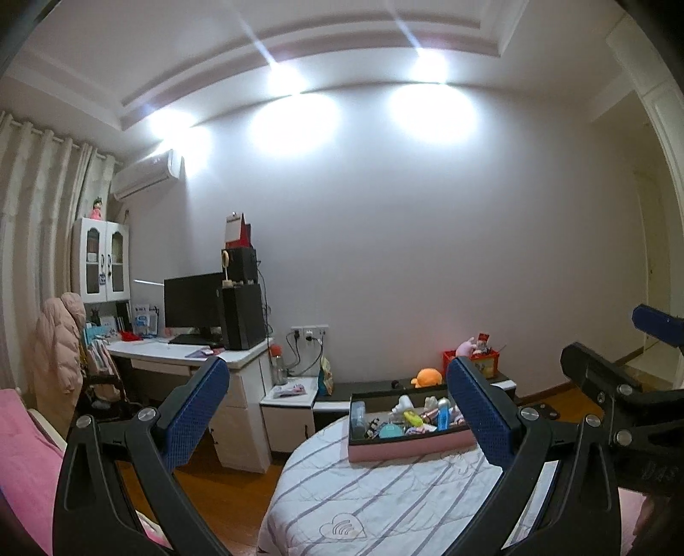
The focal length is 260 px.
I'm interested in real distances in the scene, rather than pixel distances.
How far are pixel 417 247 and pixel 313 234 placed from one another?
668 millimetres

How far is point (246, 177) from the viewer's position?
1738 mm

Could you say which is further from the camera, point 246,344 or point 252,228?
point 252,228

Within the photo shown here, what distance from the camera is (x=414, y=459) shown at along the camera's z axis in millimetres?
430

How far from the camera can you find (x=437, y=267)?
1.59 m

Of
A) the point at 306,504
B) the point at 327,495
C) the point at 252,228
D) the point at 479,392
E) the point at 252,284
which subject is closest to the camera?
the point at 479,392

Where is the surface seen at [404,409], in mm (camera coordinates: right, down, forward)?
(169, 316, 580)

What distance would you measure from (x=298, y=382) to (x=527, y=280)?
5.680ft

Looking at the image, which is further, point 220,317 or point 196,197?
point 196,197

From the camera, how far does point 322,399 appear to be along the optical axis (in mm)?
1418

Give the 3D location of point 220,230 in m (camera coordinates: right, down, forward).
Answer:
(-0.837, -0.374, 1.764)

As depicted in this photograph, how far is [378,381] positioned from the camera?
5.279 feet

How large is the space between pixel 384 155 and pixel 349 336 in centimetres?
123.7

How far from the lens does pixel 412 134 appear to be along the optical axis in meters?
1.60

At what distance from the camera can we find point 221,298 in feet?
4.54

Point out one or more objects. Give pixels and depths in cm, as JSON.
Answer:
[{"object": "striped white cloth", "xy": [385, 501], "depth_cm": 32.1}]

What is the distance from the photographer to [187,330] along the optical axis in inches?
67.56

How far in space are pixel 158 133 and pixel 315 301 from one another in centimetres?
214.7
